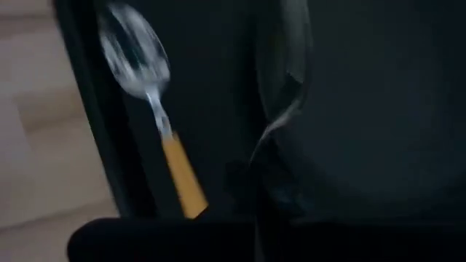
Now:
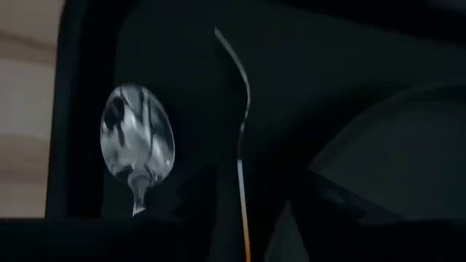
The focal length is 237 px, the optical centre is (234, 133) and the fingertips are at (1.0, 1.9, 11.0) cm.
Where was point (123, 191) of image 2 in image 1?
[140, 105]
